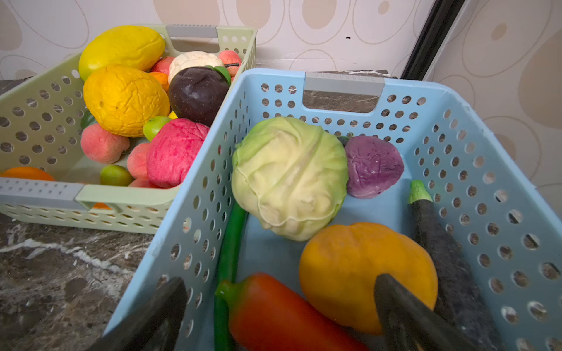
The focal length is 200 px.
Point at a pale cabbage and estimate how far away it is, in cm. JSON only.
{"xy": [289, 176], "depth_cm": 13.1}
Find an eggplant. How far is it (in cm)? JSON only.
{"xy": [440, 249], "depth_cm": 15.1}
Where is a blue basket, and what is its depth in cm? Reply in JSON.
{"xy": [195, 213], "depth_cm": 12.2}
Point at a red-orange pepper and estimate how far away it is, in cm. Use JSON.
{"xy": [282, 313], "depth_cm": 11.4}
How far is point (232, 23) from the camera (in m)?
0.349
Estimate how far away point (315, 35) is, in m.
0.365
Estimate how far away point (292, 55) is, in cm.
38.7
